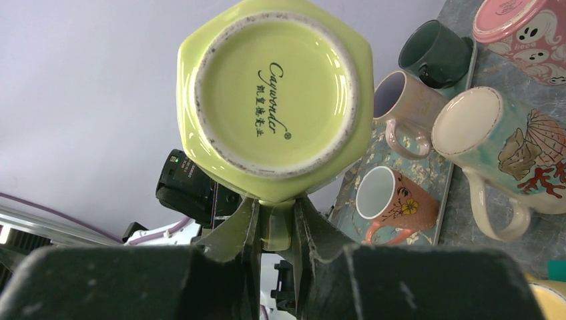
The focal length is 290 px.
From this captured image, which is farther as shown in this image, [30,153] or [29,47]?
[30,153]

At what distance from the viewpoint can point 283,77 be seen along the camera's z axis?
8.4 cm

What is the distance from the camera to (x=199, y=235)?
362 mm

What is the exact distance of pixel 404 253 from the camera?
0.110ft

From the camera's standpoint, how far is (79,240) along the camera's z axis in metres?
0.722

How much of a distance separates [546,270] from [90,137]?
0.837 meters

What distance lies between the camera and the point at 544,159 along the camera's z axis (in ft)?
0.838

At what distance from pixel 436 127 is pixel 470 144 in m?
0.054

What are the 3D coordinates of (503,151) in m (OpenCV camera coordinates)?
(0.196, -0.009, 0.253)

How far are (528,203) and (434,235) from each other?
0.461 feet

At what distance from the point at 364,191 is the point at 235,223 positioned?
0.380 metres

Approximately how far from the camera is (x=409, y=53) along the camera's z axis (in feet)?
1.749

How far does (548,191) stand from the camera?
272mm

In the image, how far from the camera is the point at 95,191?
2.360ft

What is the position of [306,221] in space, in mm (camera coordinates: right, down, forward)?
(8, 20, 97)

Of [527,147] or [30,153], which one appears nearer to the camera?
[527,147]

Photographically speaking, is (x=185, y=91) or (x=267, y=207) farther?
(x=267, y=207)
